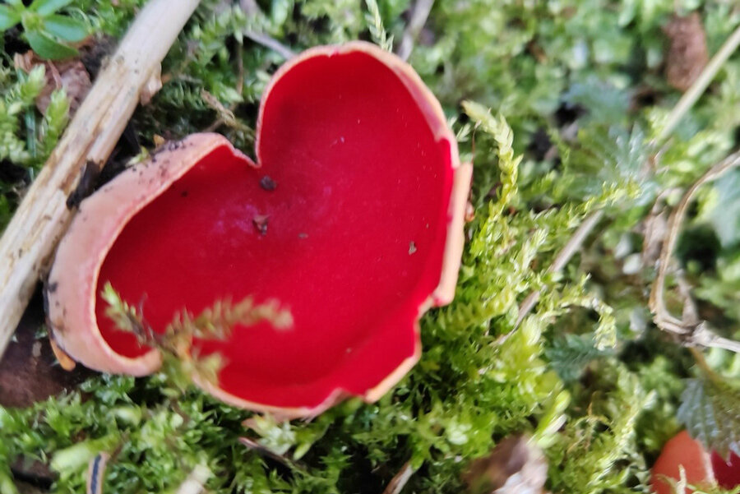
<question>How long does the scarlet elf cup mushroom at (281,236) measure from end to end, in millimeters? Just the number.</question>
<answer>44</answer>
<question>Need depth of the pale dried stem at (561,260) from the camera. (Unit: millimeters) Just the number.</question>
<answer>115</answer>
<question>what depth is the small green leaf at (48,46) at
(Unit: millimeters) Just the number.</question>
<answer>100</answer>
